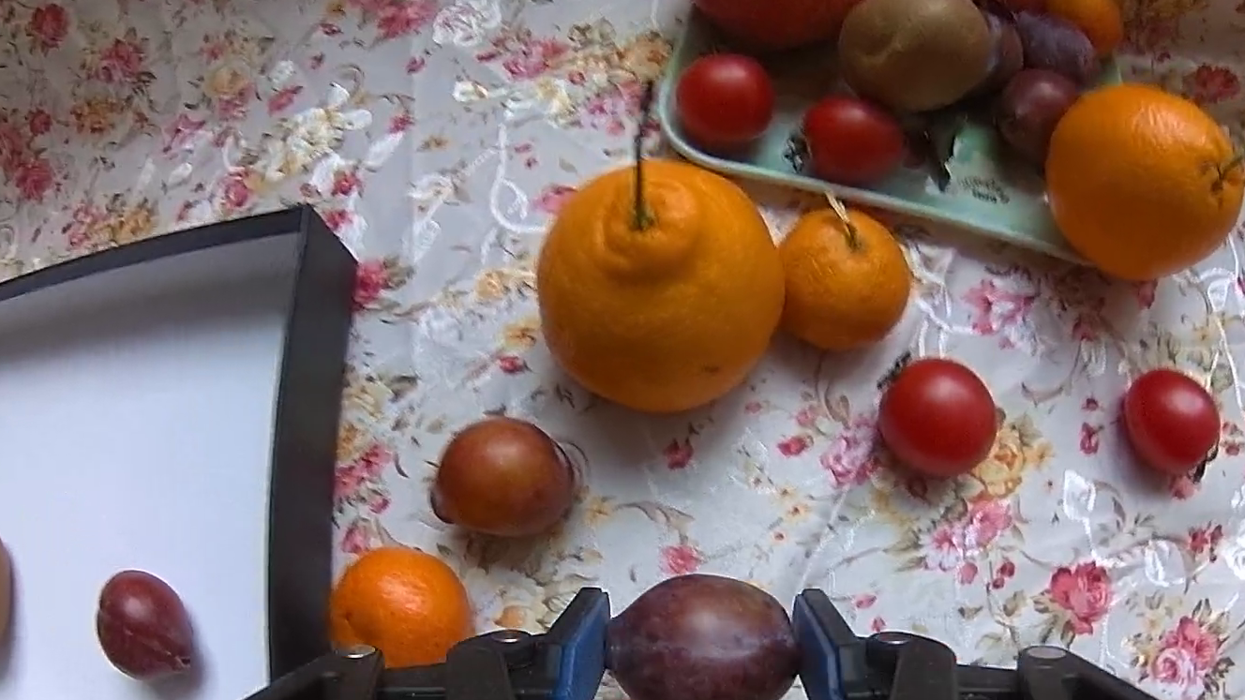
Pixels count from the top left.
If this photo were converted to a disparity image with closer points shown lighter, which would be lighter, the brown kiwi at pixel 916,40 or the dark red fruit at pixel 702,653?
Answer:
The dark red fruit.
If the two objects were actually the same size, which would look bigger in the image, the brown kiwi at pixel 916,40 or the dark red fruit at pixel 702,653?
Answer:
The dark red fruit.
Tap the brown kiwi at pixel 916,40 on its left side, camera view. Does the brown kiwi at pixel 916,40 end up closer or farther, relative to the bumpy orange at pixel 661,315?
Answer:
Farther.
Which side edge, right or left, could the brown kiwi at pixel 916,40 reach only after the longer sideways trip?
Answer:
Left.
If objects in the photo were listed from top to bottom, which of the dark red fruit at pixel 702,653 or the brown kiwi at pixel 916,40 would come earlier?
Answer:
The brown kiwi.
